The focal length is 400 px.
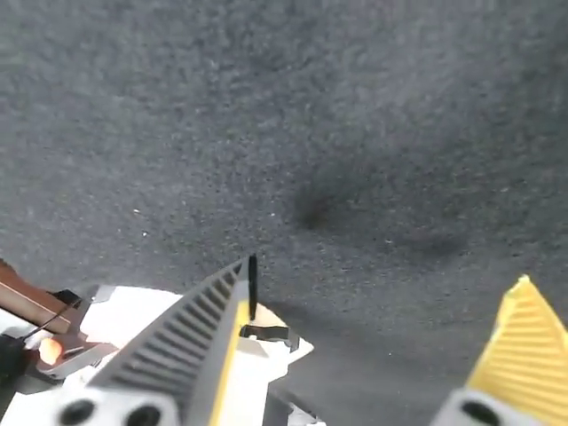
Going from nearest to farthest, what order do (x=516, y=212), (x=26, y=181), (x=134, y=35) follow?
(x=134, y=35), (x=516, y=212), (x=26, y=181)

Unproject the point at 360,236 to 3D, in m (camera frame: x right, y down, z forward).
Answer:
(0.031, 0.010, 0.145)

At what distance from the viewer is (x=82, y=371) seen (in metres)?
0.217

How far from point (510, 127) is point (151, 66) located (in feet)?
0.310

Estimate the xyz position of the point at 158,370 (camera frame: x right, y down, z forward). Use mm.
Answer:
(-24, 33, 84)

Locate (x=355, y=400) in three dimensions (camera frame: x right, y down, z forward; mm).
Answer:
(55, 130, 276)

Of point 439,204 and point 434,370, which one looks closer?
point 439,204

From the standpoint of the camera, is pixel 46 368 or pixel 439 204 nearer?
pixel 439 204

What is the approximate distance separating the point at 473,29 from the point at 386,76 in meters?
0.020

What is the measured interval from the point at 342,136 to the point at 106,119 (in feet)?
0.229

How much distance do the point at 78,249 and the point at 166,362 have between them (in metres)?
0.113

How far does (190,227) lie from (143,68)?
65 millimetres

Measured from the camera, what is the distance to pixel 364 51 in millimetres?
95

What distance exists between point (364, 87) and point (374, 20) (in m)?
0.016

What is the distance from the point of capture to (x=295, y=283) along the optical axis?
0.174 metres

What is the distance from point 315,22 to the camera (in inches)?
3.62

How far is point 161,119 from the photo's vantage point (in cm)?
11.9

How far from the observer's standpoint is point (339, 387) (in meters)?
0.260

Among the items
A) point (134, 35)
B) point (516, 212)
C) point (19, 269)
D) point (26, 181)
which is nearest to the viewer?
point (134, 35)

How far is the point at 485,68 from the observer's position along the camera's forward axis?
0.094 metres

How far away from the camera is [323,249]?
0.154 metres

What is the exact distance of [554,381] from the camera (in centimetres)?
7.6

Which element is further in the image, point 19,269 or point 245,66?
point 19,269
